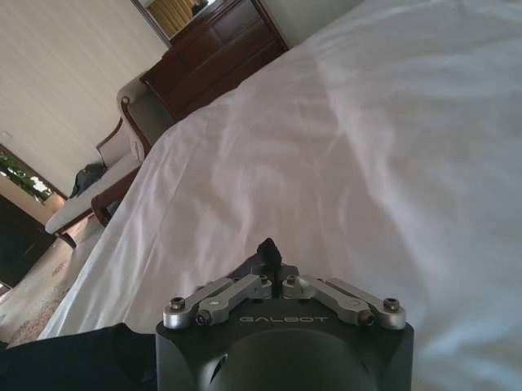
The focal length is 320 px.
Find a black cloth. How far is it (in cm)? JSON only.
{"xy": [93, 171], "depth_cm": 350.0}
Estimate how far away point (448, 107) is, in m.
0.365
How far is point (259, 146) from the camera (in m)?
0.625
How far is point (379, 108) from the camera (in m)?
0.441
